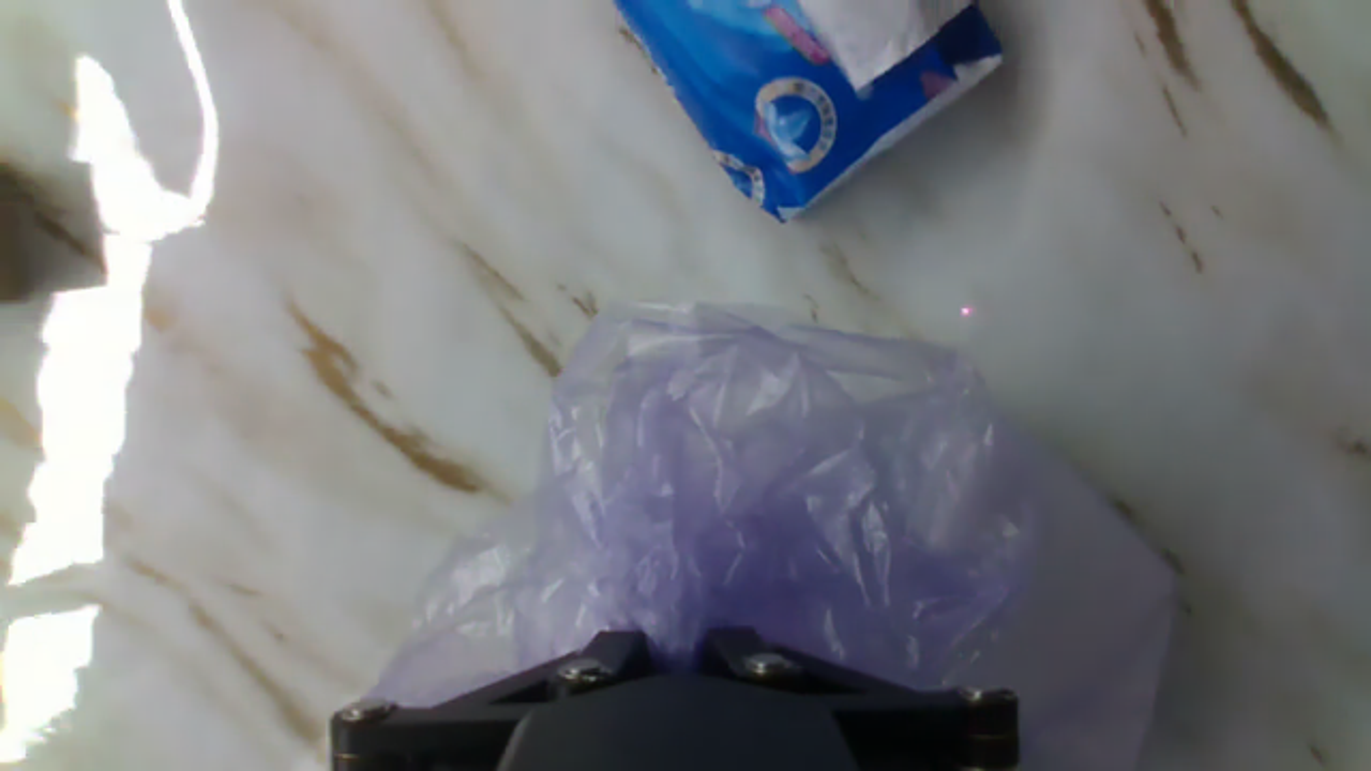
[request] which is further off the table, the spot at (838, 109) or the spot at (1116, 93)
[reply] The spot at (838, 109).
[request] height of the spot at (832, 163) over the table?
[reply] About 4.3 centimeters.
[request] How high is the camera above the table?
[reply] About 37.5 centimeters.
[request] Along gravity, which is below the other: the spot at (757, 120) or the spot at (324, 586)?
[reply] The spot at (324, 586).
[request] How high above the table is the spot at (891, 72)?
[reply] About 4.8 centimeters.
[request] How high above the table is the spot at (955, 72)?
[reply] About 4.1 centimeters.
